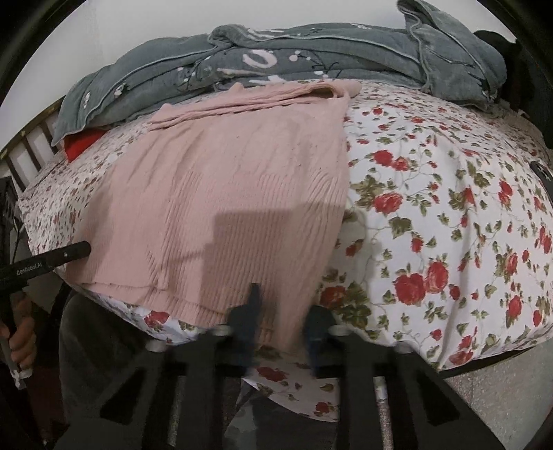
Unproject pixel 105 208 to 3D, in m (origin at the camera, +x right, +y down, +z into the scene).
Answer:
(-0.211, -0.034, 0.192)

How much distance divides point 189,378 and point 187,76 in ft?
2.37

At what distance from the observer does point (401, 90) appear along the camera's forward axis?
364mm

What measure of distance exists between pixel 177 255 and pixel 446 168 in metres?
0.23

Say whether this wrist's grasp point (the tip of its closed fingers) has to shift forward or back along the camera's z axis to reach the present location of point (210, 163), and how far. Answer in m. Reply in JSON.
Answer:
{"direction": "forward", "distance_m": 0.049}

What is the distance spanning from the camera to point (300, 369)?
0.379 feet

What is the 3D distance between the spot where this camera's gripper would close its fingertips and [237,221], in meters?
0.06

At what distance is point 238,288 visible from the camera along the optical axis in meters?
0.13

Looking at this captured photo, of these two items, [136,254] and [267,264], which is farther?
[136,254]

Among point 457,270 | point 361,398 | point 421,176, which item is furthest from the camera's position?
point 421,176

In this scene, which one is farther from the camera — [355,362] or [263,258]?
[263,258]

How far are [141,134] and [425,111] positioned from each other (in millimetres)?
558

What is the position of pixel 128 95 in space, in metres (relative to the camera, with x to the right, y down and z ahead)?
(-0.533, -0.491, 0.478)

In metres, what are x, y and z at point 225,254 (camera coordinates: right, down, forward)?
(-0.037, 0.012, 0.138)

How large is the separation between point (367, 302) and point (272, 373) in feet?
0.26

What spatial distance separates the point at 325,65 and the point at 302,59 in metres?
0.06

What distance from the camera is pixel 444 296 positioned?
105 mm

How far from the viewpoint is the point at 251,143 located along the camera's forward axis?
0.594 feet

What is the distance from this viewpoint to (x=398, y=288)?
11.6cm

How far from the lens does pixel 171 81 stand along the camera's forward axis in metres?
0.47

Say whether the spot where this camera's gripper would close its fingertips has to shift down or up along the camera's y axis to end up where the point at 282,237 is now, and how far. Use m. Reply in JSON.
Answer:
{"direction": "up", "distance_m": 0.035}

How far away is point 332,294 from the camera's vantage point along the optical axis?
125 millimetres

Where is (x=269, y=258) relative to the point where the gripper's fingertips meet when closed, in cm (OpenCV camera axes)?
(-0.8, -2.3, 0.1)

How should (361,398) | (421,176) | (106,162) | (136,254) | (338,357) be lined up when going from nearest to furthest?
(361,398)
(338,357)
(421,176)
(136,254)
(106,162)

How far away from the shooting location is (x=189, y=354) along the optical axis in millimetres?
65

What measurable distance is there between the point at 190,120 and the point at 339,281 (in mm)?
321
